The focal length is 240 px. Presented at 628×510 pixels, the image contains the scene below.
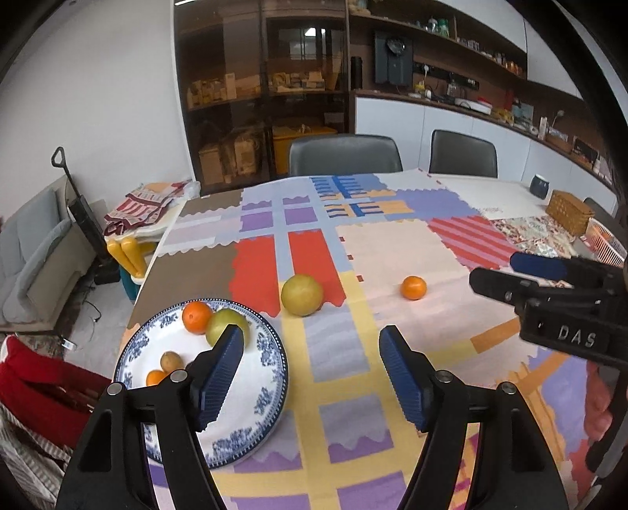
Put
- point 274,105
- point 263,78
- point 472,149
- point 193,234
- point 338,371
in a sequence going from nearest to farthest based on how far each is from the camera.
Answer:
point 338,371 → point 193,234 → point 472,149 → point 263,78 → point 274,105

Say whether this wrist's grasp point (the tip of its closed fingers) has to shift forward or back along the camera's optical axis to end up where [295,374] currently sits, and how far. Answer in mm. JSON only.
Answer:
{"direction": "forward", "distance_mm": 104}

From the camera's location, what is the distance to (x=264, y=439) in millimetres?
168

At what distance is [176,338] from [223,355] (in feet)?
0.73

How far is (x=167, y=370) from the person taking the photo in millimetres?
209

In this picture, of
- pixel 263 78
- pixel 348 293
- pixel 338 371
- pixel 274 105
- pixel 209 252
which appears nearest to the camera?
pixel 338 371

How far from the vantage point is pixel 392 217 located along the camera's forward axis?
18.39 inches

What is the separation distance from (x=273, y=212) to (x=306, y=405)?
386 mm

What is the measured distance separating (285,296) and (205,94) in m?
1.25

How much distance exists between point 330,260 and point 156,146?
151.2 cm

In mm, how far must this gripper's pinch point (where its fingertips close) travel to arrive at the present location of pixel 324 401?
126

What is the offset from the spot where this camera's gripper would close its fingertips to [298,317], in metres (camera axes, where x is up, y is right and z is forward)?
(-0.027, -0.015, 0.160)

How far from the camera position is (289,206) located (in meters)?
0.51

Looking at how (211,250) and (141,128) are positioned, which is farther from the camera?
(141,128)

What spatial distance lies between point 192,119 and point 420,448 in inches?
54.73

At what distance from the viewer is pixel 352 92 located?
0.92 meters

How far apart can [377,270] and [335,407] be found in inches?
8.17

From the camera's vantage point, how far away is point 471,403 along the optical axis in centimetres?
6.2

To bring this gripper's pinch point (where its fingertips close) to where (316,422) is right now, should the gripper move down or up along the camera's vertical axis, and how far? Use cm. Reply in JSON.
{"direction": "down", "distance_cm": 11.2}

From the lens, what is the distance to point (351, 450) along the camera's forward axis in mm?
170

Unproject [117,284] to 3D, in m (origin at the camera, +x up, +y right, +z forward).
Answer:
(-0.131, -1.445, 1.371)

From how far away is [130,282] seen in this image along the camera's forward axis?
113.0 centimetres

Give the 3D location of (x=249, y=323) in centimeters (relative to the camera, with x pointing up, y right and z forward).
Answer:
(-6.6, -7.3, 27.3)

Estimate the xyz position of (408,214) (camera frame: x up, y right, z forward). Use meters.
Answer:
(0.112, 0.207, 0.476)

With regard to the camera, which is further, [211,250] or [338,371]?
[211,250]

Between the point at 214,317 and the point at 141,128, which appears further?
the point at 141,128

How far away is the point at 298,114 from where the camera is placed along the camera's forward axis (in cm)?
115.1
